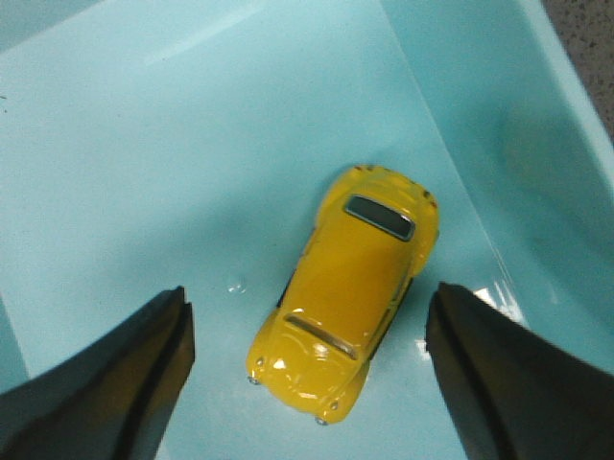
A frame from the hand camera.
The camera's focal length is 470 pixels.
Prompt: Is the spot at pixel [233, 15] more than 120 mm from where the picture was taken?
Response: yes

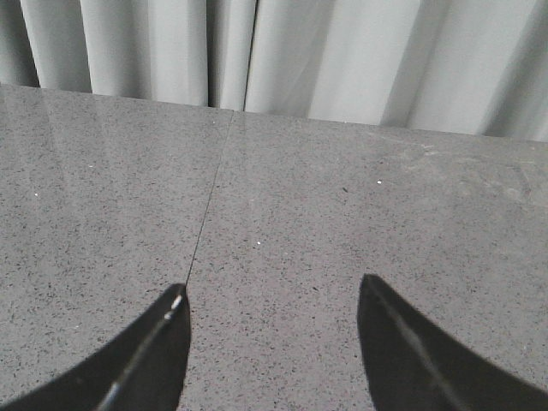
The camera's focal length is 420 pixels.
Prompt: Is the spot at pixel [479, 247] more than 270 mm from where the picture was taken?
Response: yes

